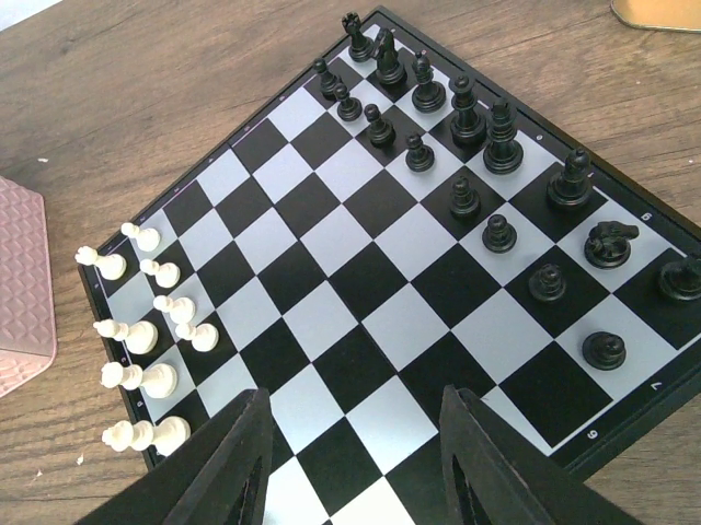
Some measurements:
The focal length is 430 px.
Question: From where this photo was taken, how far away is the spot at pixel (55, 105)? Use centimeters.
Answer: About 42.2 centimeters.

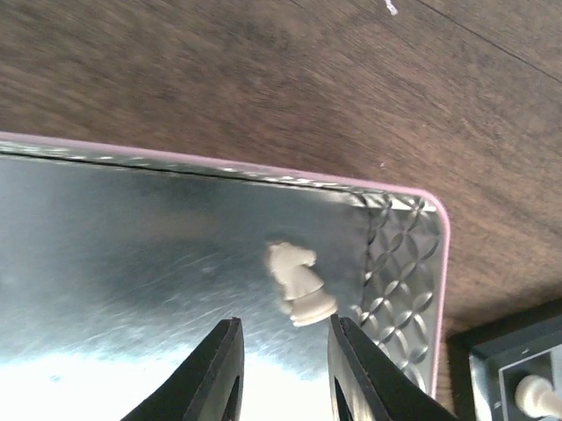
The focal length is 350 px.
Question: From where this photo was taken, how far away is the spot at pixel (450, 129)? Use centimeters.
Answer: About 16.3 centimeters.

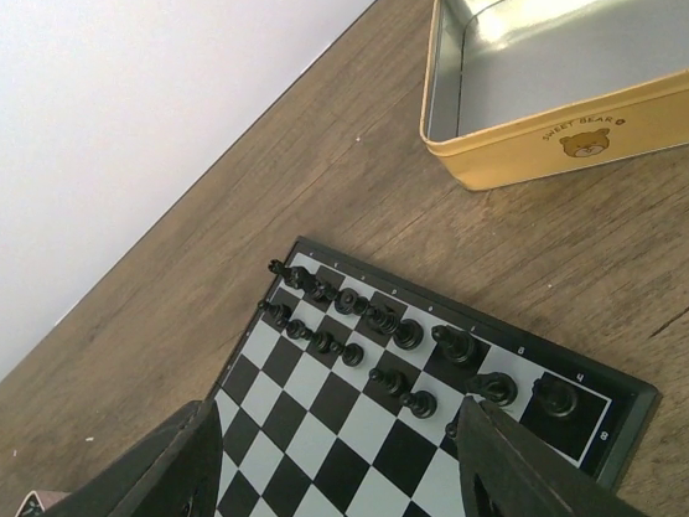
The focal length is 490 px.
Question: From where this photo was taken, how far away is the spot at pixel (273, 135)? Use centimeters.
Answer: About 54.8 centimeters.

